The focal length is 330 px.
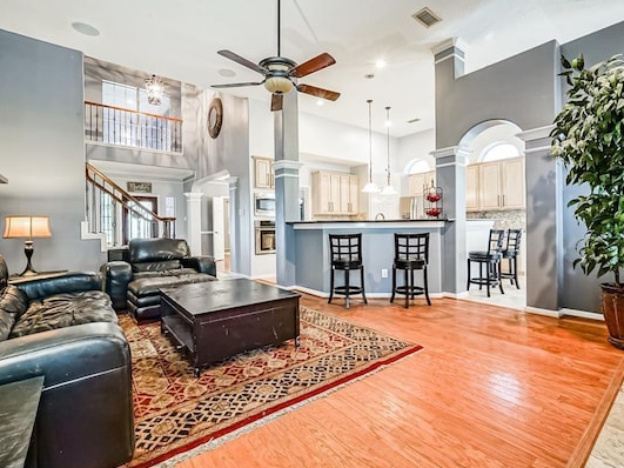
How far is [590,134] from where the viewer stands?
9.16ft

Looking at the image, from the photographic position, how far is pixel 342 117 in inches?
308

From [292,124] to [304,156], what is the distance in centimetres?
231

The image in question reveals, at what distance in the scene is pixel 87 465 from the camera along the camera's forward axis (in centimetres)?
138

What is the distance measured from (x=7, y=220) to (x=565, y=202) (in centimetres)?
624

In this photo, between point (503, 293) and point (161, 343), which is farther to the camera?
point (503, 293)

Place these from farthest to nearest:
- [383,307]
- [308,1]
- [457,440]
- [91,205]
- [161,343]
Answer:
[91,205], [383,307], [308,1], [161,343], [457,440]

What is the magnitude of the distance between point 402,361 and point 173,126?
8.66 meters

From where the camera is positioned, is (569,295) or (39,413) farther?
(569,295)

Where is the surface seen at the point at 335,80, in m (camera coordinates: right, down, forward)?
(0.42, -2.70, 5.80)

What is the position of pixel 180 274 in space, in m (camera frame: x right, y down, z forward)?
(-1.74, 0.54, 4.40)

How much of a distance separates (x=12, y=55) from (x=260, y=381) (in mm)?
5155

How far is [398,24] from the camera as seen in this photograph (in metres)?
4.15

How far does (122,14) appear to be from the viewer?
12.9 ft

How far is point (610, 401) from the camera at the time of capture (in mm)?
2016

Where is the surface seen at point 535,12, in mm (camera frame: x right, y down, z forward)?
(2727, -2700, 3974)

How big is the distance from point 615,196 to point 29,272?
5.92 meters

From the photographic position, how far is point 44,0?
12.0 ft

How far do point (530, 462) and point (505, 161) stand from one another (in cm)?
672

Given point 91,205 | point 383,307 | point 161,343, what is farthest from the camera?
point 91,205

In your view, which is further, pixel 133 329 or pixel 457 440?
pixel 133 329

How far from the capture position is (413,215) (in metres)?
8.79

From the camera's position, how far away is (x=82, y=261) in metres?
4.77
